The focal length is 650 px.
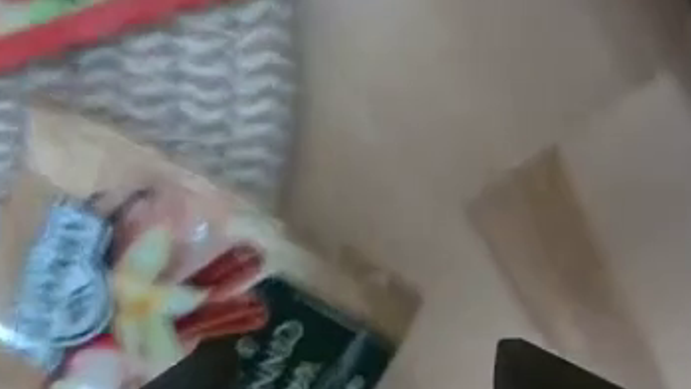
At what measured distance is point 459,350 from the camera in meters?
0.128

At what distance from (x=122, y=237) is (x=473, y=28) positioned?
0.236 ft

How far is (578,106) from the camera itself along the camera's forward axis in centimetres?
11.6

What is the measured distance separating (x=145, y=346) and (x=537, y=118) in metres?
0.081

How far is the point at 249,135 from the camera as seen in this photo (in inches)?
4.47

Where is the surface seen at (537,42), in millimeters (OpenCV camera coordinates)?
(33, -26, 115)

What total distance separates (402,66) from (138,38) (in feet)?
0.151

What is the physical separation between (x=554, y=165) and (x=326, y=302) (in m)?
0.048

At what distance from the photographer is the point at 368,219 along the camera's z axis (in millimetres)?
124

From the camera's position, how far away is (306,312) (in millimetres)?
113

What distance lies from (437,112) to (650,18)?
1.47 inches

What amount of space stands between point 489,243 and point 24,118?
3.51 inches

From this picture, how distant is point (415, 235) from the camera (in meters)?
0.124

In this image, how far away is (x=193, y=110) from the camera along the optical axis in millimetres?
113

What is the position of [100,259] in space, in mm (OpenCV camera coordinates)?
(-44, 12, 114)

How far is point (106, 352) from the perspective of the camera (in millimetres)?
115

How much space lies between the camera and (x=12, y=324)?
0.122 m

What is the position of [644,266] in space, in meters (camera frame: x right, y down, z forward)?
(0.055, 0.013, 0.121)
